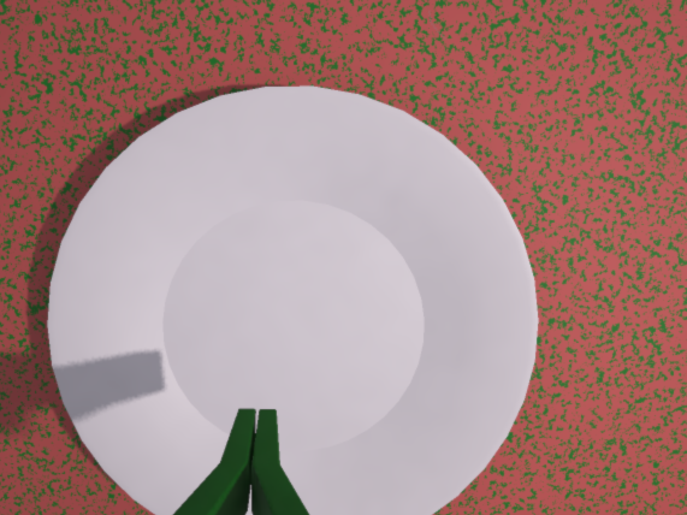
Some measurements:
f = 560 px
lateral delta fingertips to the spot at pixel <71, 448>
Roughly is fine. Around 9 cm to the left.
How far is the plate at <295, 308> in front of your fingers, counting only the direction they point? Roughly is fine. Something like 6 cm.
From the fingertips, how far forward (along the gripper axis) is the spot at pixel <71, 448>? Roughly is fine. Looks like 7 cm.
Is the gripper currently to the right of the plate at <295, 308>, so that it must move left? No.
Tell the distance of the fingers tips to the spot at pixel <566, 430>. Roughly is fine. About 15 cm from the spot at pixel <566, 430>.
